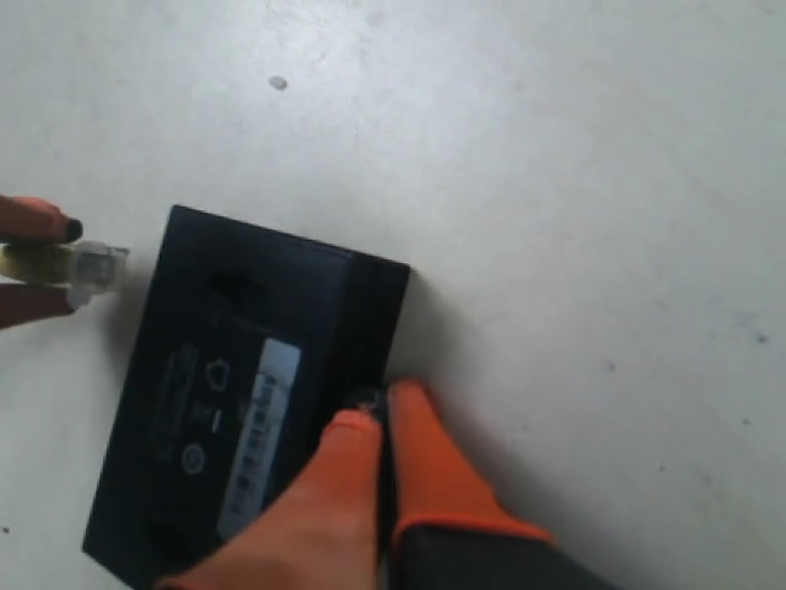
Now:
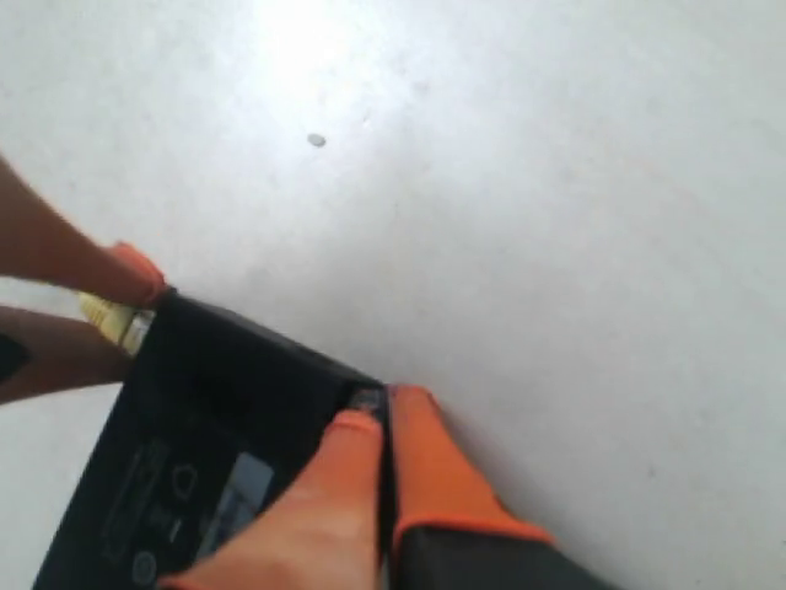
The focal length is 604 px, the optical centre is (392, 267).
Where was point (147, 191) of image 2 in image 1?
[124, 153]
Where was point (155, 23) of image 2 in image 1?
out of view
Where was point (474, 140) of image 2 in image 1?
[427, 64]
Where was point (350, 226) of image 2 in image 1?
[314, 163]
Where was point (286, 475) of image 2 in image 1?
moved
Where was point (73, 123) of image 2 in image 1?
[51, 97]
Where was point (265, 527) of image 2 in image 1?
on the gripper
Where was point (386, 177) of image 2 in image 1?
[345, 111]
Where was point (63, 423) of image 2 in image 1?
[59, 384]
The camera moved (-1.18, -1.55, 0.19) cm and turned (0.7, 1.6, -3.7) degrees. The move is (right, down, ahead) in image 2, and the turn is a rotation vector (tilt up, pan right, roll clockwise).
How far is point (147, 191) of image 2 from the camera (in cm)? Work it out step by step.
In image 1: (124, 153)
Lens distortion: small
Without the rotation = (124, 153) rotated by (-0.7, -1.6, 3.7) degrees = (112, 141)
Shift in y = 141 - 191 = -50 px
Pixels from centre = 141 - 267 = -126 px
Depth = (focal length * move down - pixels from centre * move ahead) / shift = (604 * (-1.55) - (-126) * 0.19) / (-50) = (-936.2 - (-23.94)) / (-50) = -912.26 / (-50) = 18.2 cm
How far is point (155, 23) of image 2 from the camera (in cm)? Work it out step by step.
In image 1: out of view, so can't triangulate
Estimated depth ~ 19.8 cm
